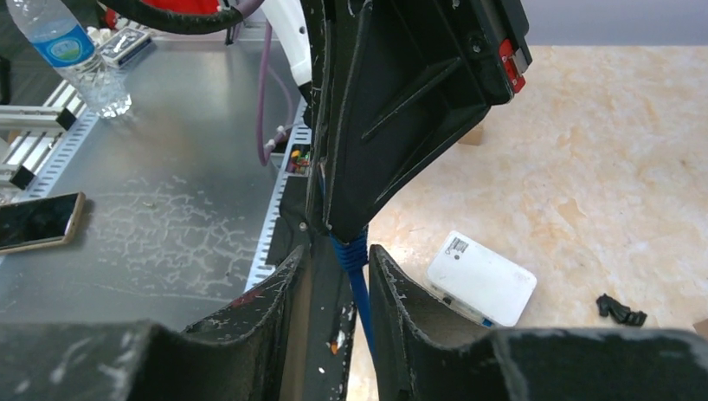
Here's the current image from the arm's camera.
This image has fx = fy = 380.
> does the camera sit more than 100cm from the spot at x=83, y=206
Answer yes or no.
No
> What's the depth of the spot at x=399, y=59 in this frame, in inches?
5.5
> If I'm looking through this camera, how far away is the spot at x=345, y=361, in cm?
38.4
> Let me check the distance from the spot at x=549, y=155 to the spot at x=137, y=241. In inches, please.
21.8
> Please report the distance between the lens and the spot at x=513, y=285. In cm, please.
38.8
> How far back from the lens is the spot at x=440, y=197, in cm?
48.1
